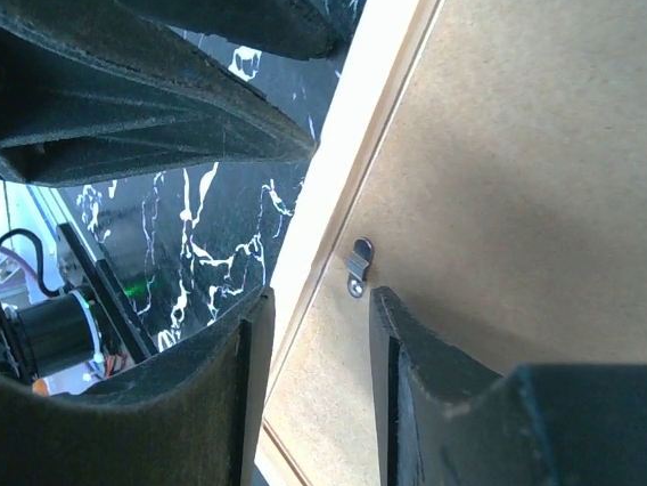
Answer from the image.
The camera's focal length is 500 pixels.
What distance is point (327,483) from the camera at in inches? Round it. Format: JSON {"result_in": 8}
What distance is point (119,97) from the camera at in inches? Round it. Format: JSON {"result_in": 5}
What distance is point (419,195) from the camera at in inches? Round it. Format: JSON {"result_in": 5}
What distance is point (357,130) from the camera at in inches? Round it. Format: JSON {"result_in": 5}
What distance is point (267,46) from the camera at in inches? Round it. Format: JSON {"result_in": 6}
